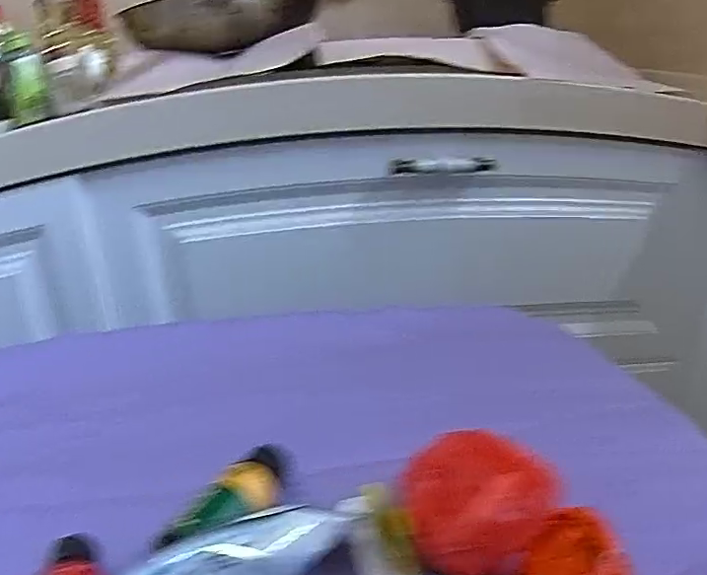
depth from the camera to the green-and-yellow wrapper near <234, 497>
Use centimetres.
Approximately 21.9 cm.
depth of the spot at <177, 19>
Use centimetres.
Approximately 76.0 cm.
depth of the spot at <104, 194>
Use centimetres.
Approximately 62.5 cm.
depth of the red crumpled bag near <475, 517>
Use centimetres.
Approximately 15.2 cm.
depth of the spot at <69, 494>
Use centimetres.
Approximately 24.7 cm.
